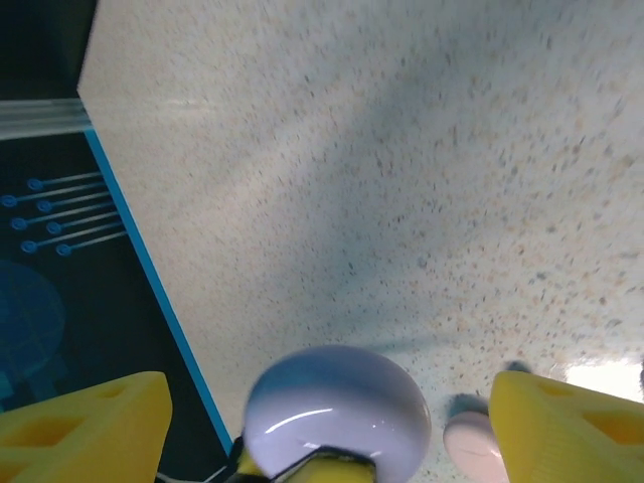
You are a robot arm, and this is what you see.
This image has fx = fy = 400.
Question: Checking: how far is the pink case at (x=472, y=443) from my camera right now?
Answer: 0.251 m

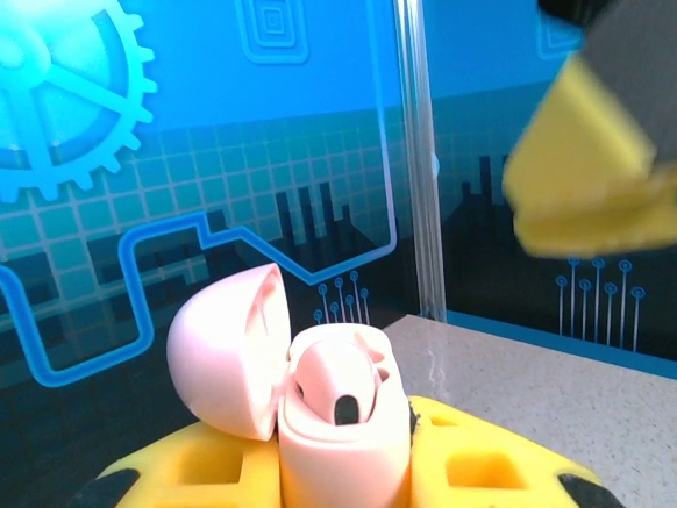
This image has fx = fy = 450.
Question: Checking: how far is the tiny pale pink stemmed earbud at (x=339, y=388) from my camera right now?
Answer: 0.067 m

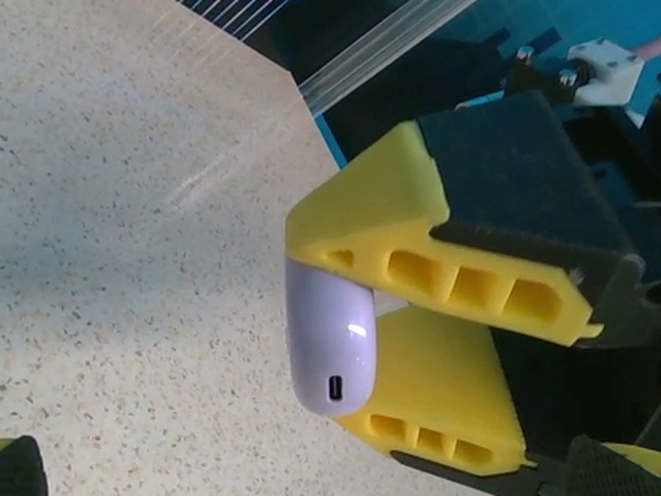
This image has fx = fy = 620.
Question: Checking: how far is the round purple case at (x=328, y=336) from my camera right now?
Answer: 0.137 m

